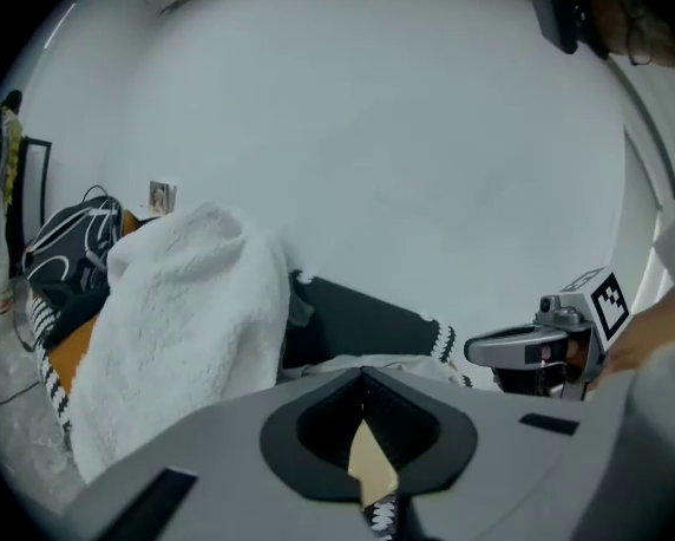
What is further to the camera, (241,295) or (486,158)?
(486,158)

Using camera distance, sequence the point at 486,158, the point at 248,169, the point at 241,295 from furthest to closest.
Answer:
the point at 248,169, the point at 486,158, the point at 241,295

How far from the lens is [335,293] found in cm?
52.7

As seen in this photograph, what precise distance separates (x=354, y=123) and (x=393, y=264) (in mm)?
450

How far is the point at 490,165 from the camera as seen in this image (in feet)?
1.274

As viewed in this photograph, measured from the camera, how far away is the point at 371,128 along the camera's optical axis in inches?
17.49

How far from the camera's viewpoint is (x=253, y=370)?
260mm

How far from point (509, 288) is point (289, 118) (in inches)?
37.19

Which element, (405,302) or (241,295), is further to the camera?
(405,302)

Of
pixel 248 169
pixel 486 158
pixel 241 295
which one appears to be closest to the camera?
pixel 241 295

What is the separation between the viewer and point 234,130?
1.730ft

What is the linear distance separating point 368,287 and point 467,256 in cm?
33.2

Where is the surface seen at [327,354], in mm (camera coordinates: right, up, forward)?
(-32, -240, 476)

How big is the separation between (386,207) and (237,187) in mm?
519

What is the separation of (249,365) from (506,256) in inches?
29.51

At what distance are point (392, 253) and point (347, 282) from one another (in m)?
0.167

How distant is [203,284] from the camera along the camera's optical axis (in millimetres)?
267

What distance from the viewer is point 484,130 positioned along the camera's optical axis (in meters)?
0.364

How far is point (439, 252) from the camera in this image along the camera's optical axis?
0.483 m

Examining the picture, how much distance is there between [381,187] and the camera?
0.479 metres

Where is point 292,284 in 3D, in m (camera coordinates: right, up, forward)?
(-0.131, -0.039, 0.507)

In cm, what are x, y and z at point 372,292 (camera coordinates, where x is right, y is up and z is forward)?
(11.0, -6.9, 54.9)

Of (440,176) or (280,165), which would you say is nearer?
(440,176)
